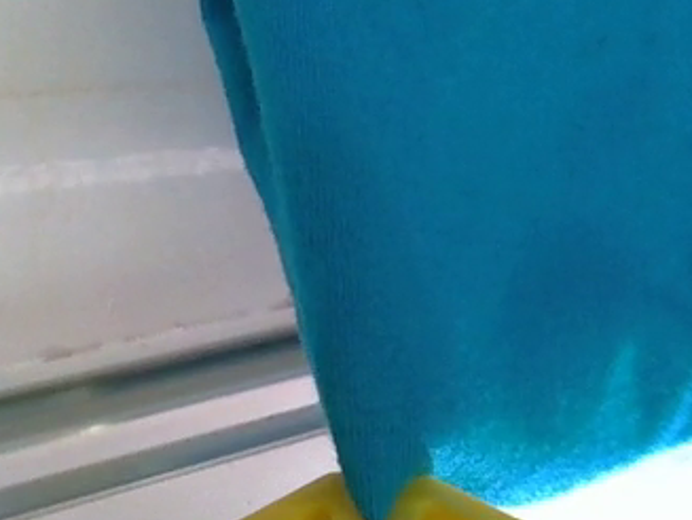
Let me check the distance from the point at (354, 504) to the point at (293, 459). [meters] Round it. Approximately 0.13 meters
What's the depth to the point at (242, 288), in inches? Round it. Approximately 7 inches
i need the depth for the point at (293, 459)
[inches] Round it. Approximately 8 inches
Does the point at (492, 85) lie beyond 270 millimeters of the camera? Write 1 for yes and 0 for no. 0
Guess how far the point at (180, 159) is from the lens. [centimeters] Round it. Approximately 16 centimeters
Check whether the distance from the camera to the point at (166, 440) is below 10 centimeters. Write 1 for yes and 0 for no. 0
